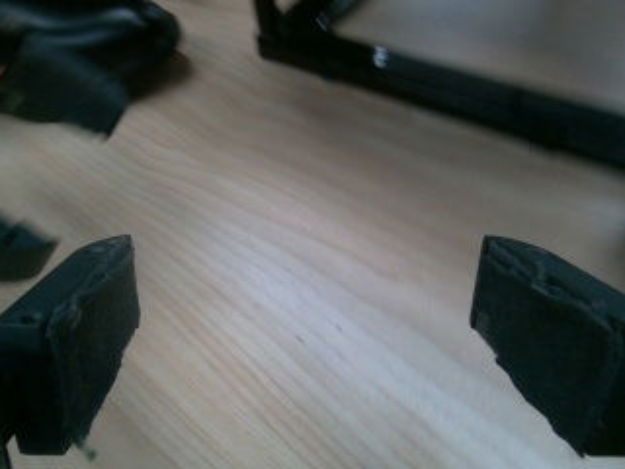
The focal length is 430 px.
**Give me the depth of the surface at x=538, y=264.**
8.4 centimeters

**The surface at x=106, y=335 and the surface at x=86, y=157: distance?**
23.2 centimeters

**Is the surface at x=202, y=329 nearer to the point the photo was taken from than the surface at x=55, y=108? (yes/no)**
No

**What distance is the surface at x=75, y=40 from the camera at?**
25.5 centimeters

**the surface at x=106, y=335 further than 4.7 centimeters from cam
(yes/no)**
Yes

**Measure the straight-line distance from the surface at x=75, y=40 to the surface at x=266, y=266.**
19.6 centimeters

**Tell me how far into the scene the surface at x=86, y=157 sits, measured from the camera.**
26.4 centimeters

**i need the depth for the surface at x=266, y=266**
20.5 centimeters

